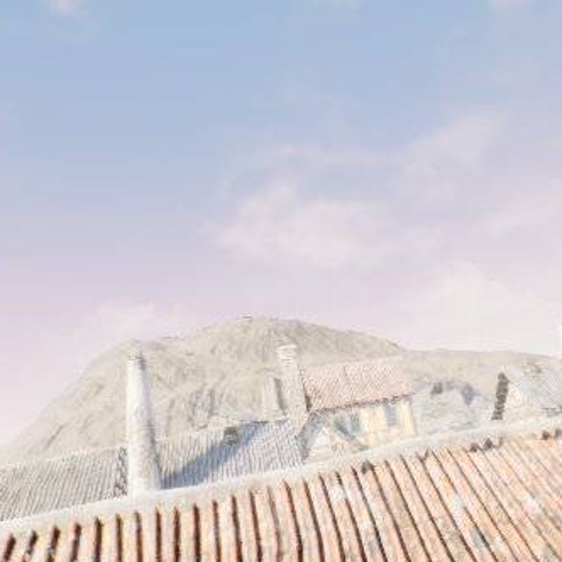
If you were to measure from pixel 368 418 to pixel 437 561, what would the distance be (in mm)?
30497

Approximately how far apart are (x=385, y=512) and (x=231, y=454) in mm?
19755

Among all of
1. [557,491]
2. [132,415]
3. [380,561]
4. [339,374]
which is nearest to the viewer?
[380,561]

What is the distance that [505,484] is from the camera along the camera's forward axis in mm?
5321

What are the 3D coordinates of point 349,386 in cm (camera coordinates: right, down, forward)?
(473, 741, 3527)

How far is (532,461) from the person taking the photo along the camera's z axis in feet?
18.4

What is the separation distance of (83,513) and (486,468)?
4.19 metres

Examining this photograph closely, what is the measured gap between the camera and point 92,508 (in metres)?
5.58

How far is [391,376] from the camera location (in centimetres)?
3623

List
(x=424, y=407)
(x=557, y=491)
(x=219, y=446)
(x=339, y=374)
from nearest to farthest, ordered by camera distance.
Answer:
(x=557, y=491)
(x=219, y=446)
(x=339, y=374)
(x=424, y=407)

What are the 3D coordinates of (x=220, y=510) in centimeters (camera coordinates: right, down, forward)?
(-58, 240, 552)

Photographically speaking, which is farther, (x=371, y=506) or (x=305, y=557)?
(x=371, y=506)

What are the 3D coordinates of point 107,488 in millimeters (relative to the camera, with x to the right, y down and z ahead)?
(-6833, 8667, 22681)

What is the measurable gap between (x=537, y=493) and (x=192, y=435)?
2196 cm

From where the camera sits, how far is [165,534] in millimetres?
5319

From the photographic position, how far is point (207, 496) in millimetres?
5643

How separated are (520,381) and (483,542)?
90.4 ft

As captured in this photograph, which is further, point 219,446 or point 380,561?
point 219,446

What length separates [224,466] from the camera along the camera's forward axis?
75.9 feet

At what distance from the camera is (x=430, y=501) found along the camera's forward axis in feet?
17.3

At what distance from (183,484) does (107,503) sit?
1791 cm

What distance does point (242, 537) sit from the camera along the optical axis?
5158mm

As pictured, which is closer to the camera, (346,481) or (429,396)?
(346,481)
